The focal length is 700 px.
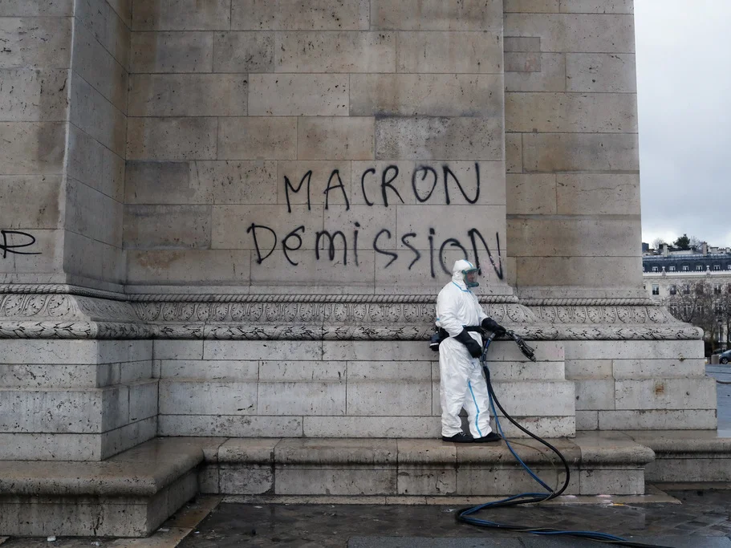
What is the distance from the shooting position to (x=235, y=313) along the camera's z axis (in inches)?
374

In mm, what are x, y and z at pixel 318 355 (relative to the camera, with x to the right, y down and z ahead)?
(-621, 1074, 9209)

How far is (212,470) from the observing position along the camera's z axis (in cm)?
824

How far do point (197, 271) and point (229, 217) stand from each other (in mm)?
871

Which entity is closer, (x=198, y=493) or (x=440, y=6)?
(x=198, y=493)

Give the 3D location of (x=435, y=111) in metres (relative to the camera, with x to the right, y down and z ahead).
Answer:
(0.99, -2.30, 9.95)

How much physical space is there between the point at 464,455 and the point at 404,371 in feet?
4.88

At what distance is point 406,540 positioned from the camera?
6488mm

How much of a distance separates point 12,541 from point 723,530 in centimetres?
681

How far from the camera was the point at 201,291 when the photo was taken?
9.65 m

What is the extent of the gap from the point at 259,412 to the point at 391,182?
3614 millimetres

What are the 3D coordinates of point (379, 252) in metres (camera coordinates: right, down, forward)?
(0.20, -0.30, 9.79)

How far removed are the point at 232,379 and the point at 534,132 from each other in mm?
5906

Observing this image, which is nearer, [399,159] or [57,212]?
[57,212]

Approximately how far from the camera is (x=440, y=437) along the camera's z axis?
8924mm

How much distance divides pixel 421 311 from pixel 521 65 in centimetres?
444

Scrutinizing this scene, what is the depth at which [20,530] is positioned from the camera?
649 cm

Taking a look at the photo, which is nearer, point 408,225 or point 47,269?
point 47,269

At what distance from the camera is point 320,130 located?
32.5 ft

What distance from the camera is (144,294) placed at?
9.61 meters

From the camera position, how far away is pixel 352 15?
33.0ft
